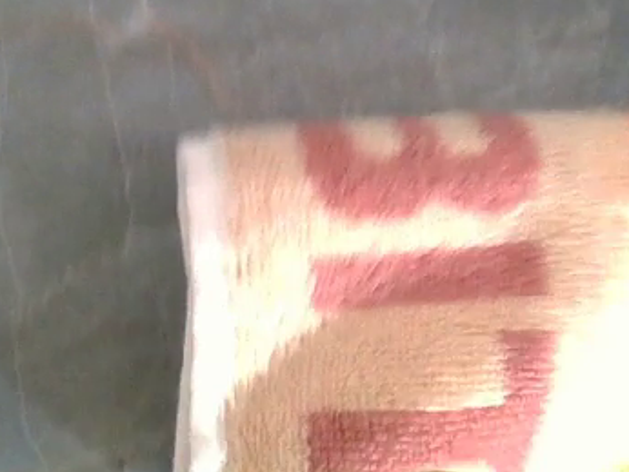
In this picture, how far from the camera is point <488, 336>? Tell me briefly.
11.1 cm or so.
Range to point <428, 57>? Tell me briefly.
14.1 cm or so.
Tell me how far into the scene point <448, 298> sits, measured from the camera. Tell me briefly.
Approximately 11.0 cm.
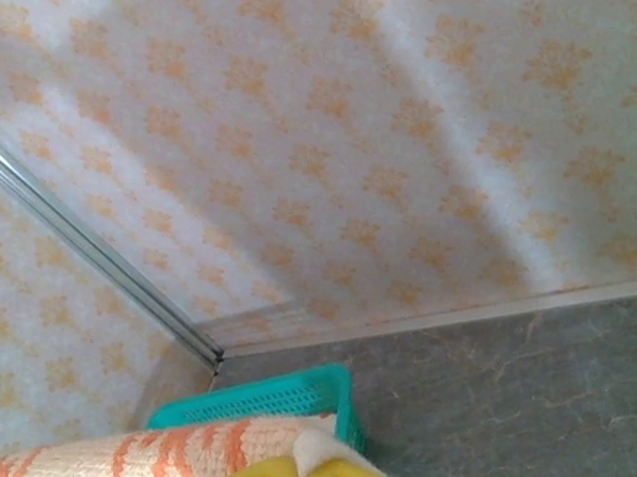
In this picture, how far from the camera is point <258, 265>? Tell me briefly.
85.7 cm or so.
Range to point <486, 67>? Tell me briefly.
55.0 cm or so.
Tell me how far into the scene point <535, 39> sits, measured from the camera. Tell me briefly.
Approximately 51.9 cm.
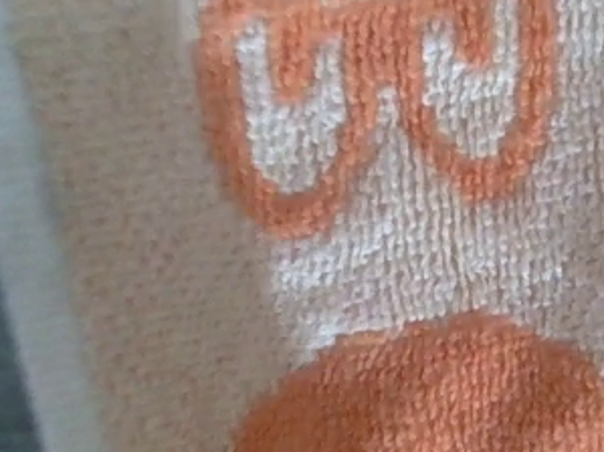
In this picture, how far from the camera is point <590, 358>? Tell me briefly.
8.9 cm or so.
Range to point <457, 214>? Tell me briefly.
8.8 cm or so.
Tell me how far into the scene point <376, 444> sits, measured from the camera. Tell me briefly.
Approximately 9.1 cm.
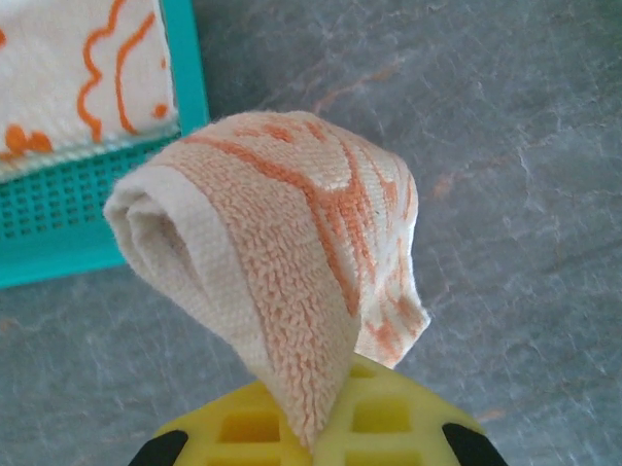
In this picture, how far from the camera is point <284, 122>? Tell me briefly.
8.1 cm or so.
Range to point <204, 111>? Tell me briefly.
21.9 cm or so.
Tell me how far into the scene point <222, 379> sits, measured from the camera. Tell me briefly.
Approximately 31.8 cm.
